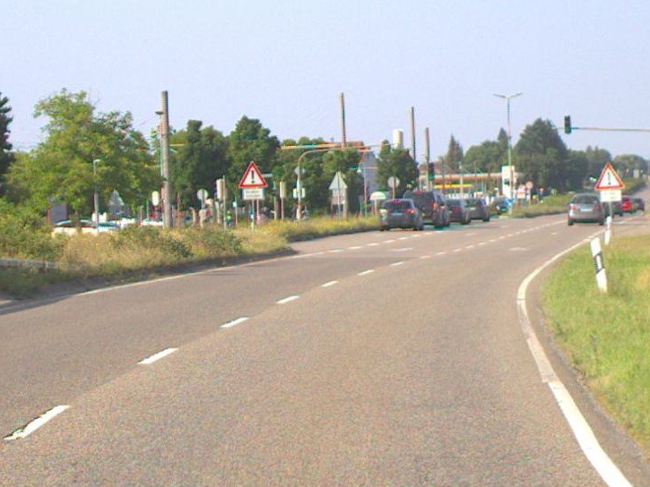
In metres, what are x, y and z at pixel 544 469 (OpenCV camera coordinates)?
(1.24, 1.27, 17.37)

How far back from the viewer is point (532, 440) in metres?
19.5

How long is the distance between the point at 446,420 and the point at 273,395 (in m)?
2.63

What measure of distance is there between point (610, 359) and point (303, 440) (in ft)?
29.9

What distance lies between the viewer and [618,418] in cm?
2133

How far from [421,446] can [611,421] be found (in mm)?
2555

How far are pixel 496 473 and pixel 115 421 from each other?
417 centimetres

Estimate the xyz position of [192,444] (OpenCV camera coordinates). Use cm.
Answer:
(-82, 123, 1892)

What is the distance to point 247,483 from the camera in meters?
16.4

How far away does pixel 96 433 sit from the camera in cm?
1963

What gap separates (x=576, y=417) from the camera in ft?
70.0

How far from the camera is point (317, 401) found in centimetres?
2280

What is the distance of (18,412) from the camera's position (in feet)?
70.0

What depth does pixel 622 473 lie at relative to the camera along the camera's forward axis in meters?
17.2

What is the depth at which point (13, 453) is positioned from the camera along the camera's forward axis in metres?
18.2

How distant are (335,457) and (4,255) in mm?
28951

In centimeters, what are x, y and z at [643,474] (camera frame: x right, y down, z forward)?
(179, 129, 1730)
